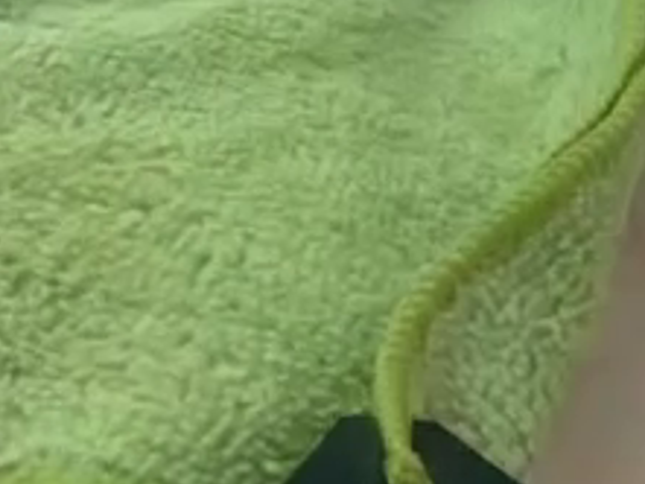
Is the spot at (x=80, y=395) less than 6cm away from where the picture was taken? No.
Depth-wise, the spot at (x=518, y=272) or the spot at (x=197, y=479): which comes first? The spot at (x=197, y=479).
Which of these is closer to the viewer: the spot at (x=24, y=406) or the spot at (x=623, y=24)? The spot at (x=24, y=406).
What's the depth to the spot at (x=185, y=243), in centimeters? A rough figure will do. 14cm.
I'd like the distance from the camera to the spot at (x=380, y=371). In centimeters, please. A rough figure will do. 12cm.
Distance, the spot at (x=185, y=243) to the spot at (x=24, y=406), in centimeters? A rough figure will do. 3cm.
